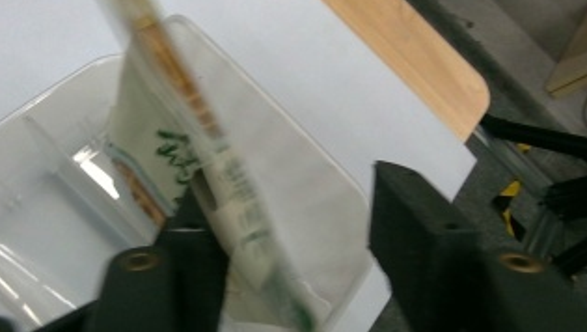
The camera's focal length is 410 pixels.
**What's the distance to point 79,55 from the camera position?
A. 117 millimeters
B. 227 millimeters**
B

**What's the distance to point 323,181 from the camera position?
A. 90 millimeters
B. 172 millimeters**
B

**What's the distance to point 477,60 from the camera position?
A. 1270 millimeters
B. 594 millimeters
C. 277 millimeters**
A

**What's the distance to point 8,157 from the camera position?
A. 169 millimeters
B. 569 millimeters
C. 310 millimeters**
A

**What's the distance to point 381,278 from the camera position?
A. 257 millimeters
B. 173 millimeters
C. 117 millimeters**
A

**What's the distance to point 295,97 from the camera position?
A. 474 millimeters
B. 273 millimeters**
B

